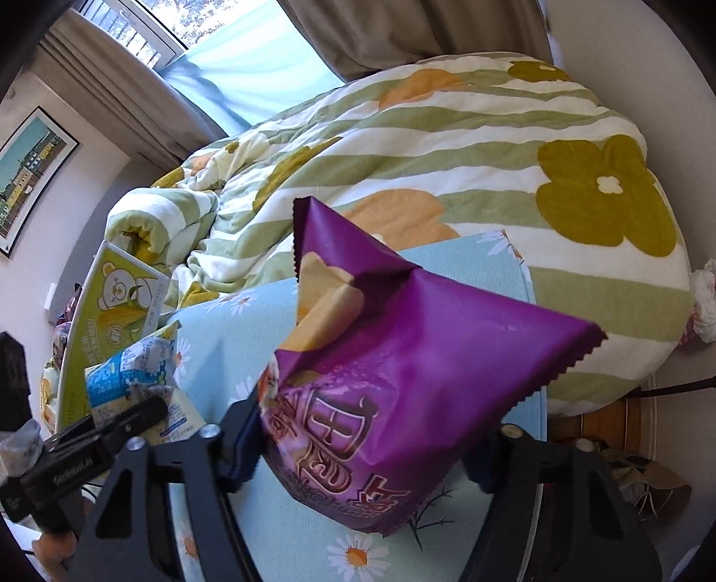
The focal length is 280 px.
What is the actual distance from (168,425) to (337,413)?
0.15m

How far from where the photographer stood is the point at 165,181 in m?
0.85

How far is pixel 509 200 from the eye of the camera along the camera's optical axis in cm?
35.2

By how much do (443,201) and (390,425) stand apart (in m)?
0.42

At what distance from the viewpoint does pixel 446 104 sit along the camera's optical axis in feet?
1.54

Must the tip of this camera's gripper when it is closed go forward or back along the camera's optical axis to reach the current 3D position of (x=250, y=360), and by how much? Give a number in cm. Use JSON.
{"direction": "forward", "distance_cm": 8.0}

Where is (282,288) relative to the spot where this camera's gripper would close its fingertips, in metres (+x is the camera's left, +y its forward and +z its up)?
(0.069, 0.109, 0.051)

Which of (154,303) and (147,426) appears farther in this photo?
(154,303)

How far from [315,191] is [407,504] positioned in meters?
0.55

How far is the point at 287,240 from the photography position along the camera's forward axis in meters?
0.51

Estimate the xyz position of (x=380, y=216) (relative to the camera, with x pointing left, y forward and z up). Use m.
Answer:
(-0.036, 0.450, 0.150)

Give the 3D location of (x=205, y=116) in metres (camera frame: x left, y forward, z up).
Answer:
(0.811, 1.026, 0.997)

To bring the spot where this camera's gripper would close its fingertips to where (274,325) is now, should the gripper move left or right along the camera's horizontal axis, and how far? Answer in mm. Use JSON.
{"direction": "left", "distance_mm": 69}

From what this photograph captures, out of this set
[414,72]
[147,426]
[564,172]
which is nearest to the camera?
[147,426]

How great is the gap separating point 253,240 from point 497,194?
1.566ft

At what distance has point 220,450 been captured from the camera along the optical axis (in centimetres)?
7.1

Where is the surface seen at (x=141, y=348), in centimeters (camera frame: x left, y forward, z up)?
(16.2, 15.5, -3.3)

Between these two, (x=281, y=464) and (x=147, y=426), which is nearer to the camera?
(x=281, y=464)

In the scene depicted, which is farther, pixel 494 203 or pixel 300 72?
pixel 300 72

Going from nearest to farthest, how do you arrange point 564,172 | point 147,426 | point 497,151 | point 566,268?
point 147,426 → point 566,268 → point 564,172 → point 497,151

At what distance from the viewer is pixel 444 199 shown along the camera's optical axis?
41.1cm

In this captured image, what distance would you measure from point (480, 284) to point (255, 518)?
225 millimetres

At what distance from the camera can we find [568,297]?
27.3 cm

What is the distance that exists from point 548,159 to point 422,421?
1.626 ft

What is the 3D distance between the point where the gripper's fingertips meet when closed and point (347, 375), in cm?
5.6

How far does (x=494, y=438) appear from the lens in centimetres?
7.4

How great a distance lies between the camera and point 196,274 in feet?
1.82
